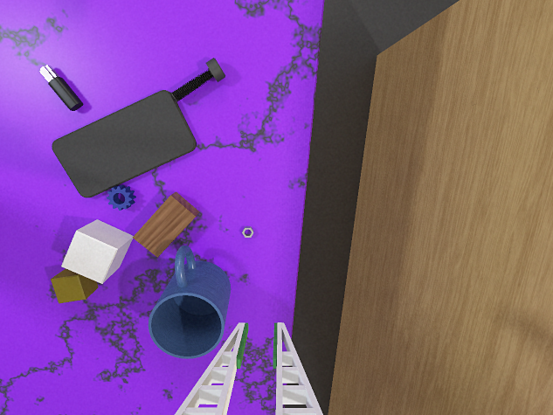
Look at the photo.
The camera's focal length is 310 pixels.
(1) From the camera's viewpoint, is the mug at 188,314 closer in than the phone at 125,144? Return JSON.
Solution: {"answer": false}
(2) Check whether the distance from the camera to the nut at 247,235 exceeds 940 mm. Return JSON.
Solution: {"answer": false}
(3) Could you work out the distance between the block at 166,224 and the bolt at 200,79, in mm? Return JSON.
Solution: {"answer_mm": 168}
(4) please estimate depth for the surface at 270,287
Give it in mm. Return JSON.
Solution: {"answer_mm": 414}
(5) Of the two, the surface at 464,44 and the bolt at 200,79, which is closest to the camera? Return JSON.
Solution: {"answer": "bolt at 200,79"}
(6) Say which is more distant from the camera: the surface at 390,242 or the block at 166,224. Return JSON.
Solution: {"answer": "surface at 390,242"}
